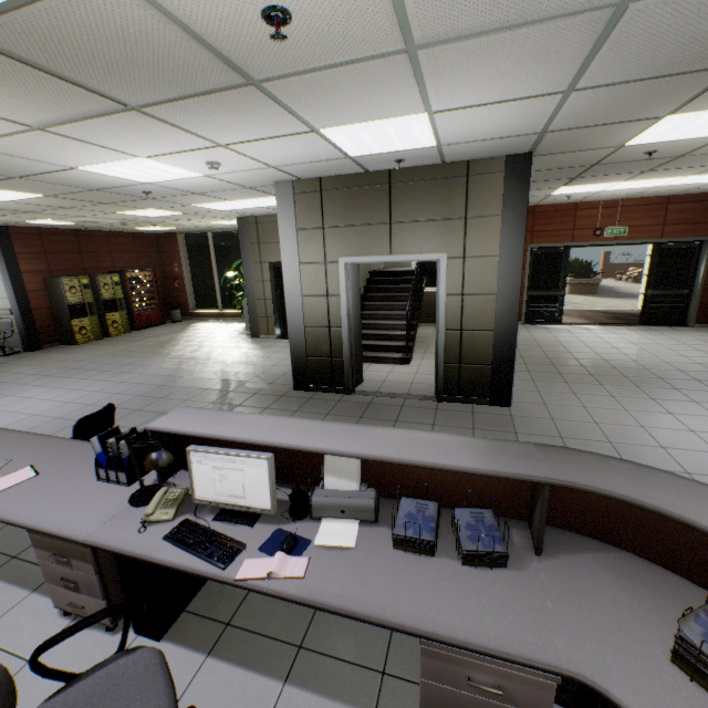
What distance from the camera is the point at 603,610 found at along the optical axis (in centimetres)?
144

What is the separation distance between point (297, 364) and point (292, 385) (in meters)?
0.57

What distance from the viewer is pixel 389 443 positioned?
6.39 ft

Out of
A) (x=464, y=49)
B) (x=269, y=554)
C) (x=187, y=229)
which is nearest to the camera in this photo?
(x=269, y=554)

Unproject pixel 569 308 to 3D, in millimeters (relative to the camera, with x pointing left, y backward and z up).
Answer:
(-9972, -16406, 2128)

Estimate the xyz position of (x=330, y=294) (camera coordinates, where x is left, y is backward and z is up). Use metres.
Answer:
(0.37, -5.47, 0.91)

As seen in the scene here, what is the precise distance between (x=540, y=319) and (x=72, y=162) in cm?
1098

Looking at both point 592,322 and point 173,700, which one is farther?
point 592,322

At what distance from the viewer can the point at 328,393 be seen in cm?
591

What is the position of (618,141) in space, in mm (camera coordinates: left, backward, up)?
(-2919, -3900, 2346)

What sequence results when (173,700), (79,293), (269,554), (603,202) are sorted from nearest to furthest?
(173,700), (269,554), (603,202), (79,293)

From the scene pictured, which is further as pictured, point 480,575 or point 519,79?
point 519,79

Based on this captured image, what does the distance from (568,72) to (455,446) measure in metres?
2.51

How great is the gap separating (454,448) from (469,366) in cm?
348

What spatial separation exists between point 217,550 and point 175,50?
262 centimetres

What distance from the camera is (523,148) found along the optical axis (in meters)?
4.04

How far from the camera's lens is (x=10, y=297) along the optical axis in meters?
9.39

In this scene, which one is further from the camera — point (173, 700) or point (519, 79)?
point (519, 79)

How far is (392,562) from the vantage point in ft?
5.58

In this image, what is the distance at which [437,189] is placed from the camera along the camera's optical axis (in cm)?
464

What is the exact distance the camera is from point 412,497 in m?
2.10

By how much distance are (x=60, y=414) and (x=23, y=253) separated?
22.5ft

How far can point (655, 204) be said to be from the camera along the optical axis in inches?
348
